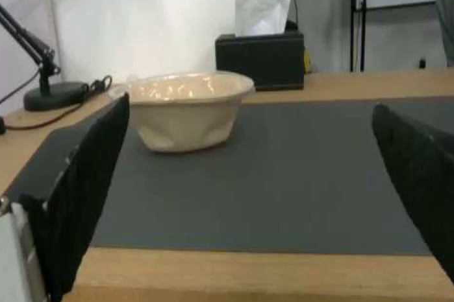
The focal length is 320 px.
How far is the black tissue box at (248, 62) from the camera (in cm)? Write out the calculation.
Actual span ≈ 19.6 cm
Edge pixels: (215, 64), (303, 60)
Apparent span = √((303 − 215)² + (64 − 60)²) = 88 px
Depth = focal length × actual span ÷ apparent span = 320 × 19.6 ÷ 88 = 71.3 cm
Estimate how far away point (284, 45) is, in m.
0.70
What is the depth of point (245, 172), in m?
0.41
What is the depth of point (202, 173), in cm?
41.5
